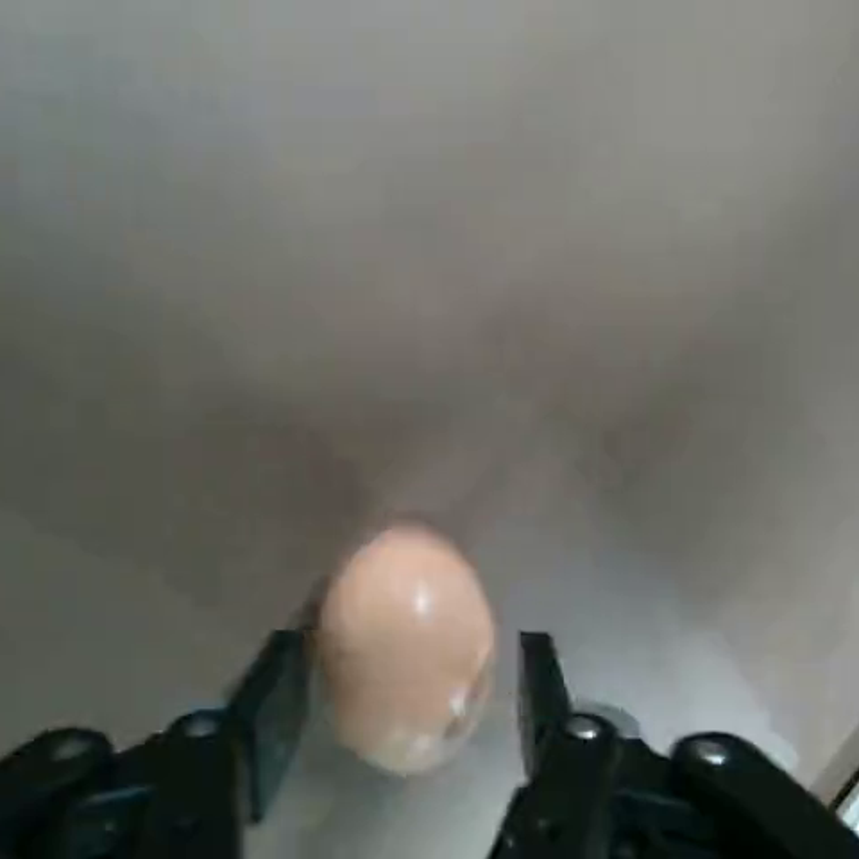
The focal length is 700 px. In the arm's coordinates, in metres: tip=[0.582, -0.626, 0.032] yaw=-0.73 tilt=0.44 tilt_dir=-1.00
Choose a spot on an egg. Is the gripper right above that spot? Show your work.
Egg: pixel (407, 636)
Going straight down, the gripper lands at: (415, 664)
Offset right in the picture ~ -0.006 m
Offset up in the picture ~ 0.015 m
Picture right, in the arm's axes = (cos(yaw), sin(yaw)) = (cos(-0.73), sin(-0.73)) = (0.745, -0.667)
Picture up, in the arm's axes = (-sin(yaw), cos(yaw)) = (0.667, 0.745)
Move = offset right * picture right + offset up * picture up = -0.006 * (0.745, -0.667) + 0.015 * (0.667, 0.745) = (0.006, 0.015) m
Target = tip + move = (0.582, -0.626) + (0.006, 0.015) = (0.588, -0.611) m
Length of the move = sqrt(0.006**2 + 0.015**2) = 0.016 m
Lined up (within 0.02 m)? 0.016 < 0.02, so yes
